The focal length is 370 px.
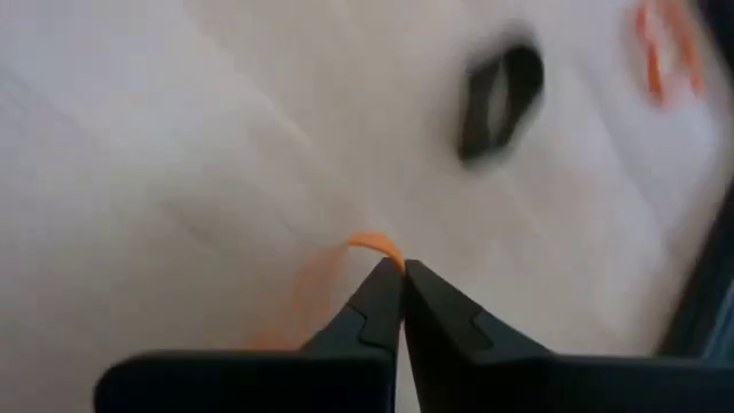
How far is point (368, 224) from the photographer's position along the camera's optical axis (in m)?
0.131

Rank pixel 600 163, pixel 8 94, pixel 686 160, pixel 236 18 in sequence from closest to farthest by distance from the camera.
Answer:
pixel 8 94, pixel 236 18, pixel 600 163, pixel 686 160

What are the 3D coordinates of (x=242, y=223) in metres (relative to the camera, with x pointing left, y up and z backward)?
(0.039, -0.004, -0.113)

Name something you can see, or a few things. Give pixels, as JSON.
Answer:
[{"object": "orange rubber band", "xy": [369, 243]}]

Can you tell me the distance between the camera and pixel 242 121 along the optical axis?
0.372 feet

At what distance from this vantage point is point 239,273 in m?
0.112

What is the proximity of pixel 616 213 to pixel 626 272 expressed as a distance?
0.031 metres

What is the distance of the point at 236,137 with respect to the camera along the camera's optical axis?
11.3 centimetres

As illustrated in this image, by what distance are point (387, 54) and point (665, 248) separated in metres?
0.193

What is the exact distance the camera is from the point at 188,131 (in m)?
0.107

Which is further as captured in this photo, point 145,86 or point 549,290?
point 549,290

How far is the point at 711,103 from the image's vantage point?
23.1cm

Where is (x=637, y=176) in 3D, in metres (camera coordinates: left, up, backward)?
(-0.143, 0.017, -0.197)

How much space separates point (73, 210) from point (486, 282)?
0.460 feet

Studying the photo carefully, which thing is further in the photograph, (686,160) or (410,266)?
(686,160)

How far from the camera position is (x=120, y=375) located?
0.035m

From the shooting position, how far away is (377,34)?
13.4cm
